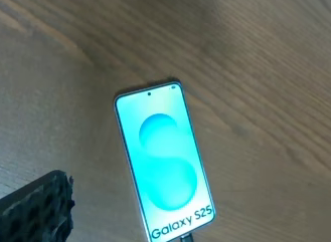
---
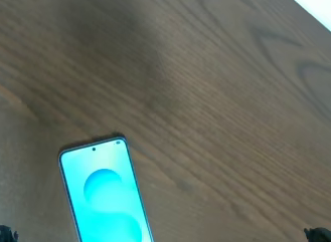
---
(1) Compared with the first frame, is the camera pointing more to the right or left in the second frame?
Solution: right
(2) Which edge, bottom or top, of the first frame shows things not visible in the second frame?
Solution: bottom
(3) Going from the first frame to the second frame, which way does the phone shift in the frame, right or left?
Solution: left
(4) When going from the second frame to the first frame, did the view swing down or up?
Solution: down
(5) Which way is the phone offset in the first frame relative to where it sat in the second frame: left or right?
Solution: right
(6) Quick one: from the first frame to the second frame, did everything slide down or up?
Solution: down
